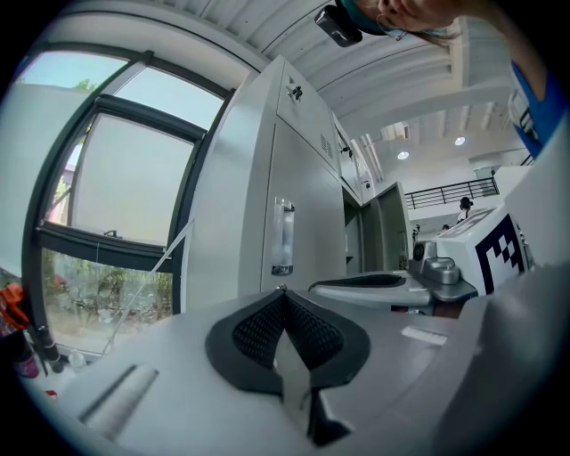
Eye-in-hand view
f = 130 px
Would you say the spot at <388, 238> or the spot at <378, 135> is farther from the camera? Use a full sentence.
Of the two, the spot at <388, 238> and the spot at <378, 135>, the farther is the spot at <378, 135>.
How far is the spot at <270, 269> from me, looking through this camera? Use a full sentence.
From where the picture was taken, the spot at <270, 269> is about 168 millimeters away.
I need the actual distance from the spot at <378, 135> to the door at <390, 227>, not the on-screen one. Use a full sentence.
The real-world distance between the spot at <378, 135> and the door at <390, 227> is approximately 6120 millimeters.
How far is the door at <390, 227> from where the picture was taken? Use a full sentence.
From where the picture was taken, the door at <390, 227> is about 399 millimeters away.
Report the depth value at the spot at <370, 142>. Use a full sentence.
In camera coordinates, the spot at <370, 142> has a depth of 4233 millimeters.
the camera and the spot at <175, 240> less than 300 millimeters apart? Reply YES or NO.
NO
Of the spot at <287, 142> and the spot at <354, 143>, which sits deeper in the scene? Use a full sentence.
Ranking the spot at <287, 142> and the spot at <354, 143> by depth, the farther comes out as the spot at <354, 143>.
